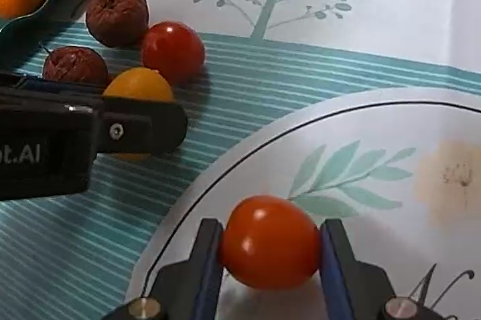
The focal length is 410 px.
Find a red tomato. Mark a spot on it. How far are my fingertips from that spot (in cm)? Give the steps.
Where the fingertips would meet: at (274, 237), depth ≈ 12.9 cm
Red tomato: at (270, 248), depth ≈ 10.7 cm
Forward = object depth − fingertip depth = 10.7 − 12.9 = -2.2 cm
Right of the fingertips ≈ -0.1 cm
Down from the fingertips ≈ -0.3 cm
Straight-line distance = √(forward² + right² + down²) = √((-2.2)² + (-0.1)² + (-0.3)²) = 2.2 cm
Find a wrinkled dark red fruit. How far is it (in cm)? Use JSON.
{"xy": [118, 12], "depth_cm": 17.9}
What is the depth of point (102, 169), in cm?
16.7
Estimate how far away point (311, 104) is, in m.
0.16
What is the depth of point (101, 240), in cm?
15.1
